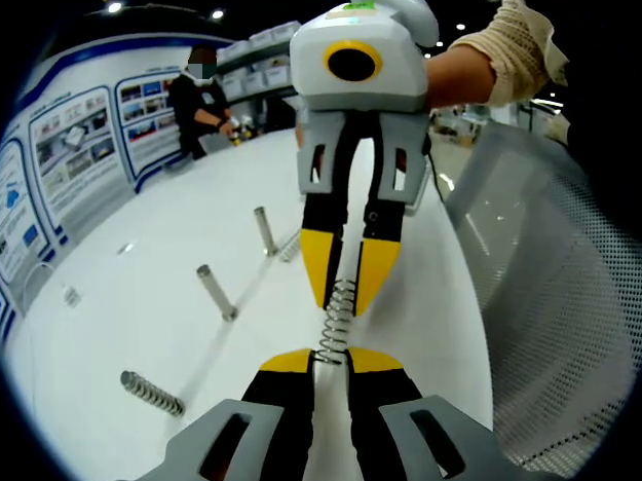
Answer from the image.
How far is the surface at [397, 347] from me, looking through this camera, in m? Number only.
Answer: 0.139
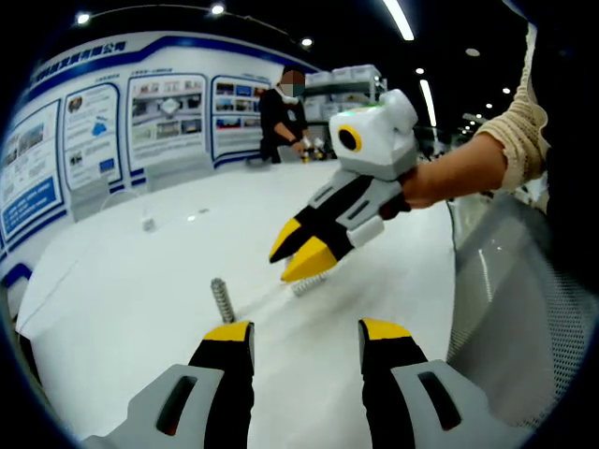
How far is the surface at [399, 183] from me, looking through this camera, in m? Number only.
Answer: 0.157
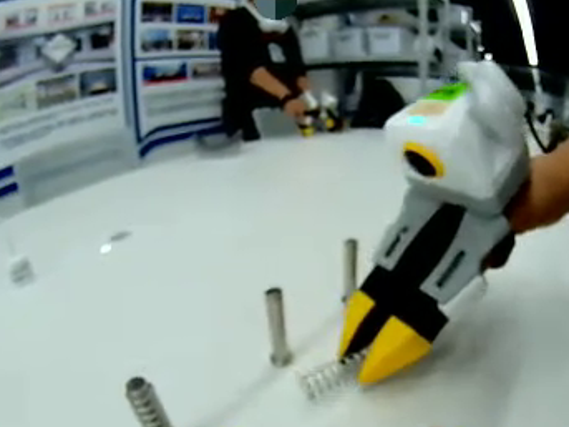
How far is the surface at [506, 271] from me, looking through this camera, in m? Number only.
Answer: 0.324
